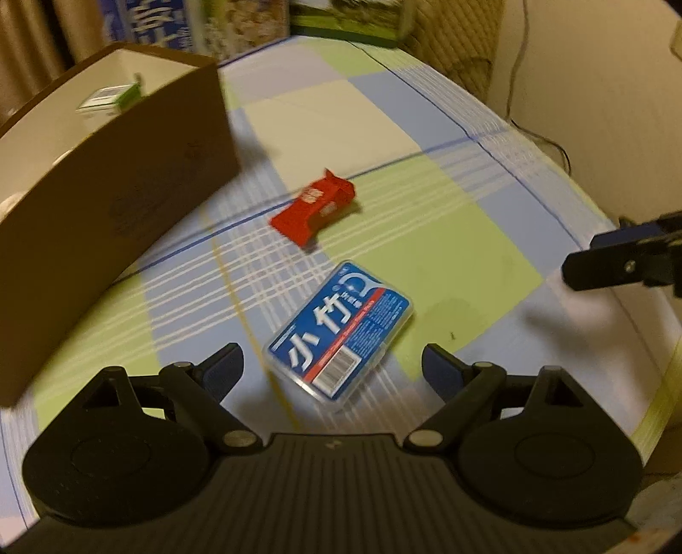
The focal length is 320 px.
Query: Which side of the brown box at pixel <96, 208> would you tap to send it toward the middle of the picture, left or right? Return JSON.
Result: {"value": "left"}
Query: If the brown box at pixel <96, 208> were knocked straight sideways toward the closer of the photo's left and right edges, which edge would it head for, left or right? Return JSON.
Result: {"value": "left"}
